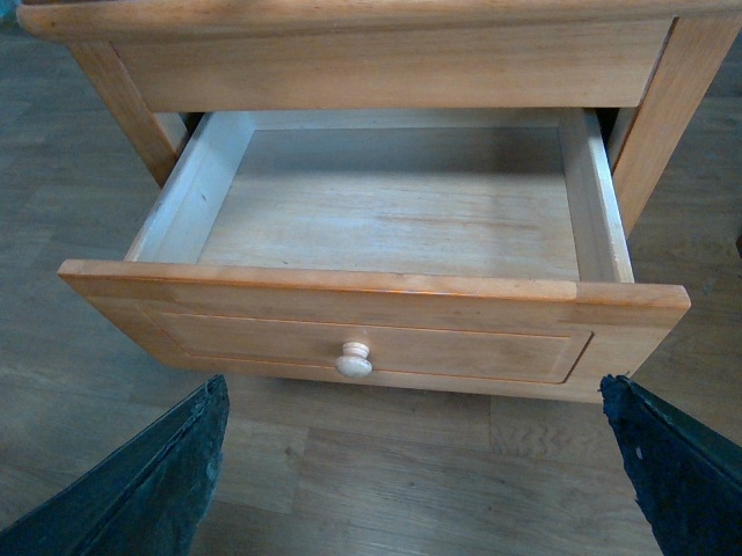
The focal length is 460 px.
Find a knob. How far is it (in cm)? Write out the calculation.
Pixel: (351, 364)
Opposite edges: (353, 342), (353, 377)
Size in pixels = 377 - 342 = 35 px
Actual size ≈ 2.3 cm
Depth = focal length × actual size / size in pixels = 460 × 2.3 / 35 = 30.2 cm
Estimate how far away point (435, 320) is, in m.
0.28
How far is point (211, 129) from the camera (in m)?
0.43
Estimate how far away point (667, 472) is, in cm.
8.1
